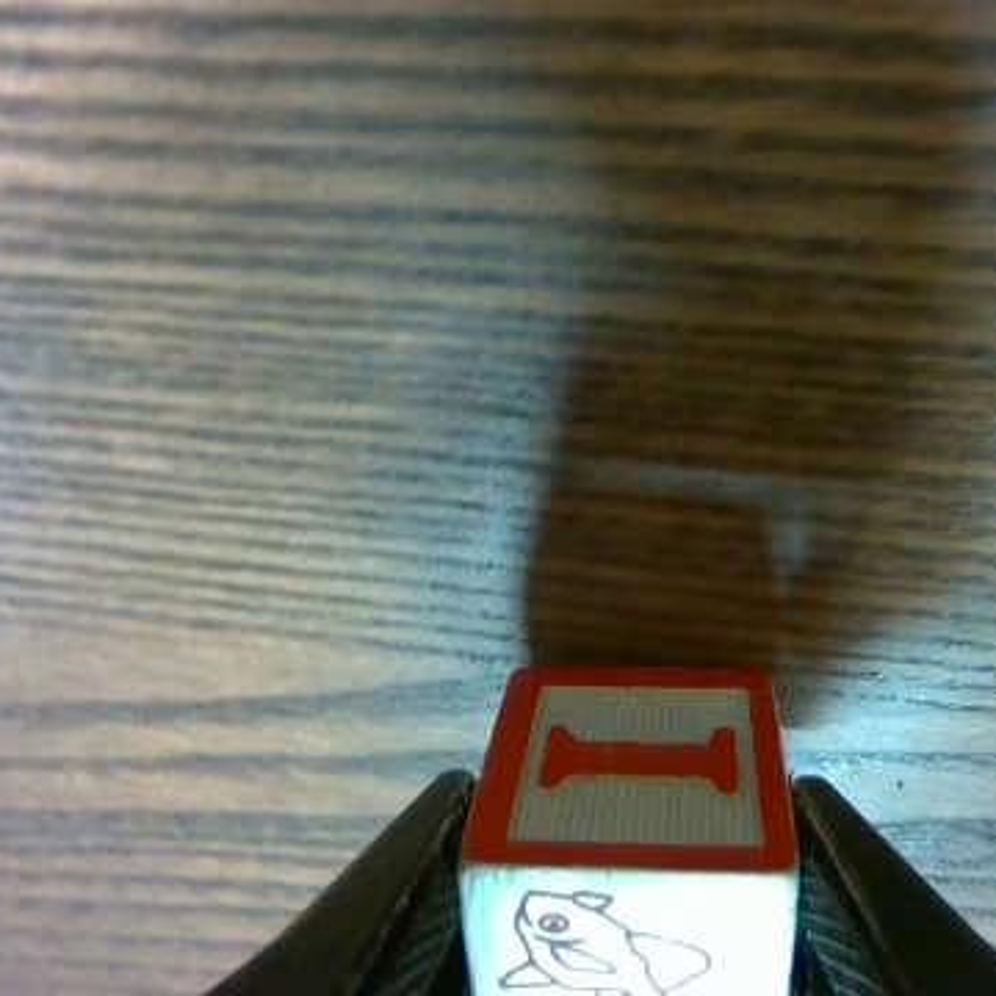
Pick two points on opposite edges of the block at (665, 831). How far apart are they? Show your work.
Physical span ≈ 3.0 cm
Edge pixels: (466, 831), (792, 831)
Span in the image = 792 − 466 = 326 px
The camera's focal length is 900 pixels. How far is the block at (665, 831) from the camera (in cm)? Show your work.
Depth = focal length × physical span ÷ span in the image = 900 × 3.0 ÷ 326 = 8.3 cm
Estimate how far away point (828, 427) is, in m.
0.087
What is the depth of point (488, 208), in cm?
8.1
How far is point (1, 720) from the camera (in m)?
0.127
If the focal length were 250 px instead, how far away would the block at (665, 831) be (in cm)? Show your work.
Depth = focal length × physical span ÷ span in the image = 250 × 3.0 ÷ 326 = 2.3 cm
